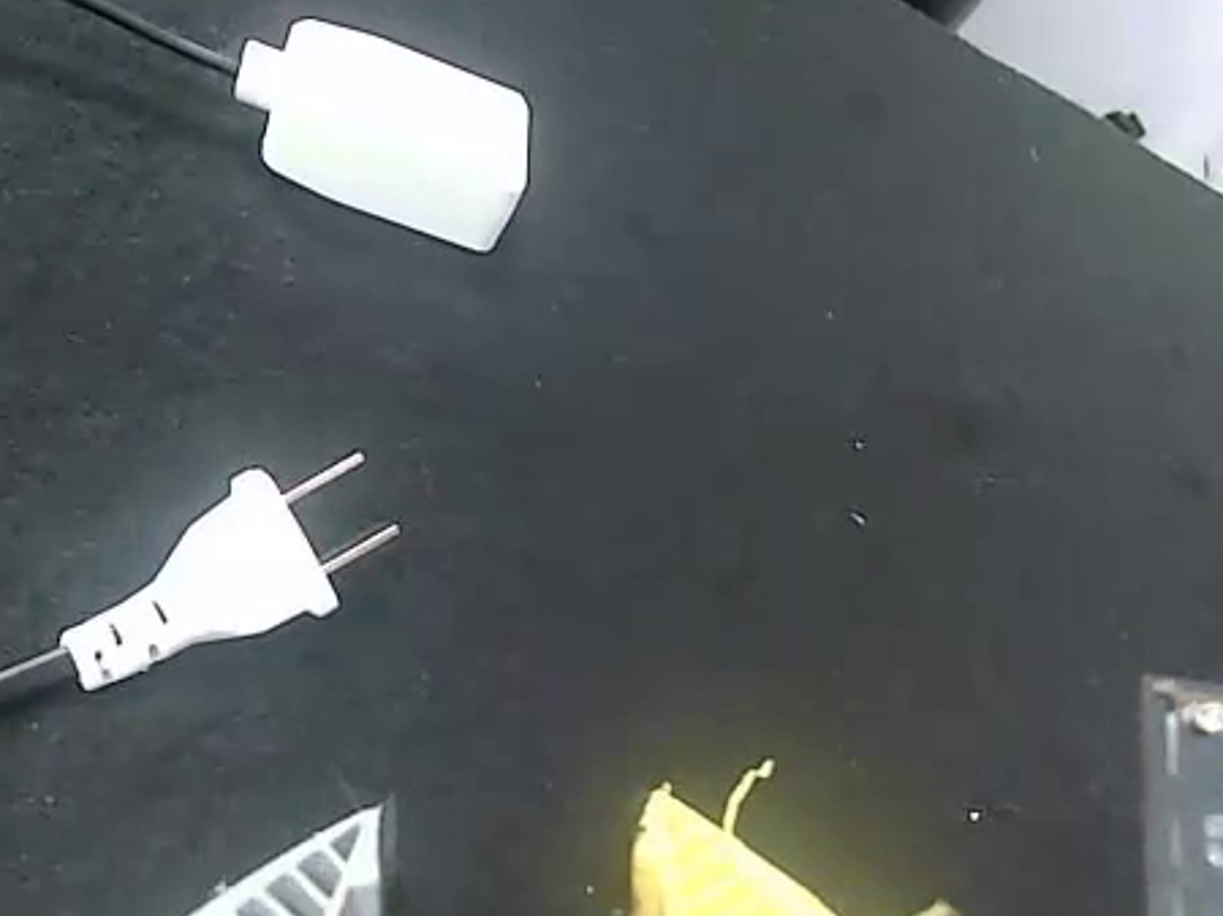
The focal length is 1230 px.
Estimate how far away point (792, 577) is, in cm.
24.2
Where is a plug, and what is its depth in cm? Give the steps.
Position in the image: (243, 572)
Opposite edges: (205, 513), (244, 634)
Size in the image = sqrt((244 - 205)^2 + (634 - 513)^2) = 127 px
Physical size ≈ 2.1 cm
Depth = focal length * physical size / size in the image = 1230 * 2.1 / 127 = 20.3 cm
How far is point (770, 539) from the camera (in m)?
0.245
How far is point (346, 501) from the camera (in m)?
0.211
